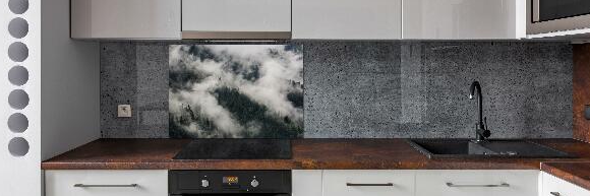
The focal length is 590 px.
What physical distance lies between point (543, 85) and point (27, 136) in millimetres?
2420

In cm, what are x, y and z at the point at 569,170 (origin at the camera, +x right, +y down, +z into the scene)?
(98, 26, 210)

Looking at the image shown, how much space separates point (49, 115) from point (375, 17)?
1433mm

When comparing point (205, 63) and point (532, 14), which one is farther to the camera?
point (205, 63)

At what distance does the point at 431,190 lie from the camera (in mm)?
2315

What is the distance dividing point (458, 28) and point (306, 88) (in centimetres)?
81

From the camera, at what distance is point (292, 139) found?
298cm

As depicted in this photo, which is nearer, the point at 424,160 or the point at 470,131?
the point at 424,160

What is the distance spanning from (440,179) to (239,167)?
2.58 feet

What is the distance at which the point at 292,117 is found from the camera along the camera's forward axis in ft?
9.83

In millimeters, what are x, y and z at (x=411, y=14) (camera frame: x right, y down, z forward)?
(513, -367, 2601)

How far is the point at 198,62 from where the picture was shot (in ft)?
9.75

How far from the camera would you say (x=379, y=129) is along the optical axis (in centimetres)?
302

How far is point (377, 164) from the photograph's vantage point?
229 centimetres

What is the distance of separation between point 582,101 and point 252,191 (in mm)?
1731

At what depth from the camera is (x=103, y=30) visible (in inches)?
101

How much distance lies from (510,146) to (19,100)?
218cm

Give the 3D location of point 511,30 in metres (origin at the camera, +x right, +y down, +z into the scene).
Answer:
(0.96, -0.30, 2.62)

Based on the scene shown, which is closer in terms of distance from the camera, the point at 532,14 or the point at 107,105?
the point at 532,14

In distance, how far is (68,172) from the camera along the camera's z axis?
90.7 inches

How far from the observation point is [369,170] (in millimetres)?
2304
